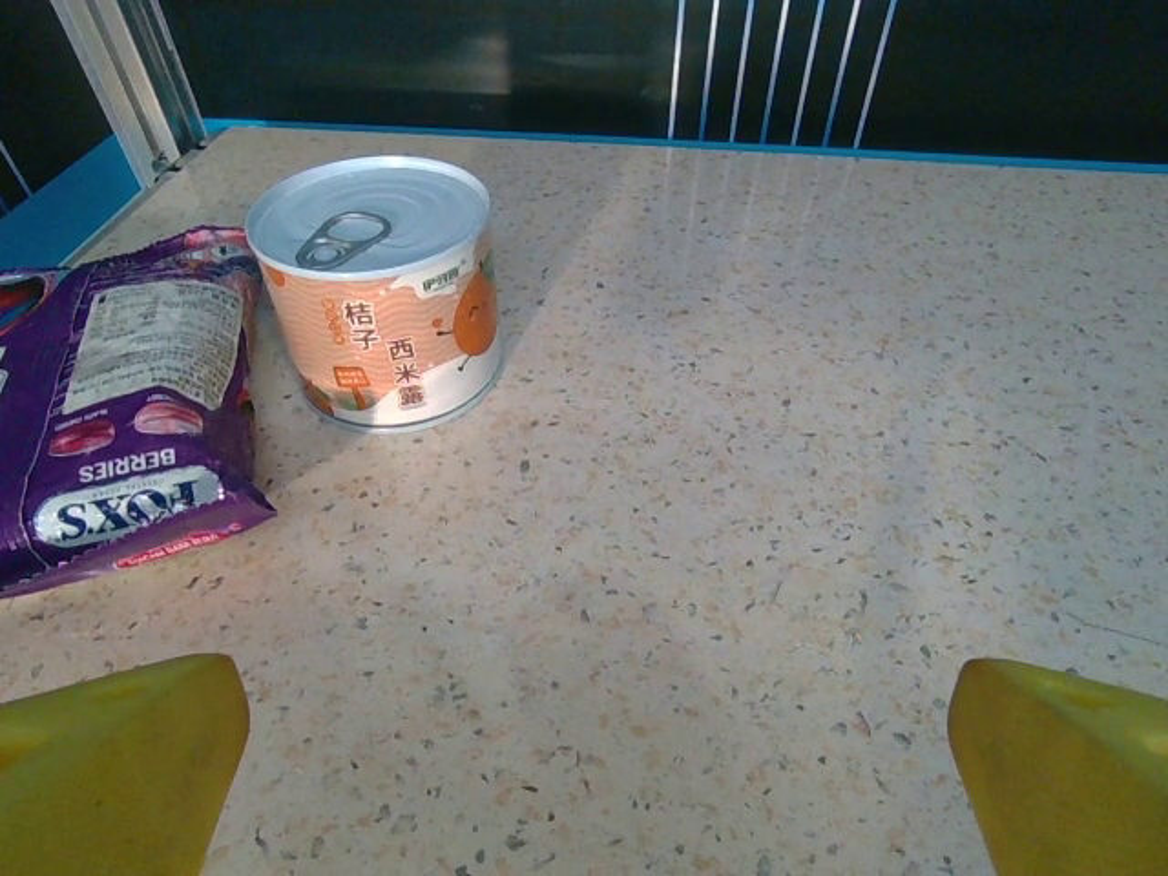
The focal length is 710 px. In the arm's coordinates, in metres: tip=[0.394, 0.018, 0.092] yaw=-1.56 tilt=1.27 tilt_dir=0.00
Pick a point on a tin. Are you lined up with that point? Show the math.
Tin: pixel (371, 247)
Going straight down, the gripper lands at: (584, 874)
Gap right in the picture ≈ -0.066 m
Gap up in the picture ≈ 0.149 m
Picture right, in the arm's axes = (cos(yaw), sin(yaw)) = (cos(-1.56), sin(-1.56)) = (0.011, -1.000)
Picture up, in the arm's axes = (-sin(yaw), cos(yaw)) = (1.000, 0.011)
Move = gap right × picture right + gap up × picture up = -0.066 × (0.011, -1.000) + 0.149 × (1.000, 0.011) = (0.148, 0.068) m
Goal = tip + move = (0.394, 0.018) + (0.148, 0.068) = (0.542, 0.086) m
Distance to move = √(0.148² + 0.068²) = 0.163 m
Lined up (within 0.02 m)? 0.163 ≥ 0.02, so no
